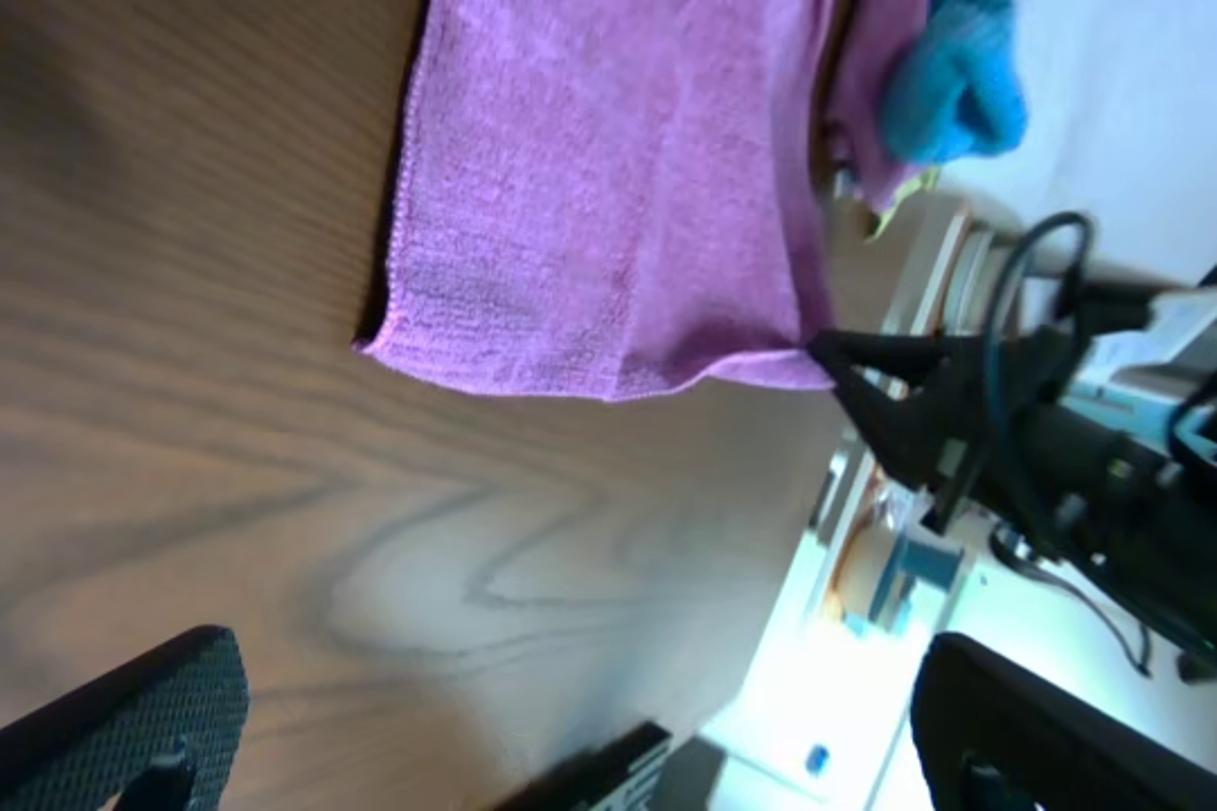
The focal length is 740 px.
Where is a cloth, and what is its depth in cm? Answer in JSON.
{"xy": [954, 104], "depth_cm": 46.6}
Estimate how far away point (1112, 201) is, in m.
1.033
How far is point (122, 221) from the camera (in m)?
0.154
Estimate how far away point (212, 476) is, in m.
0.193
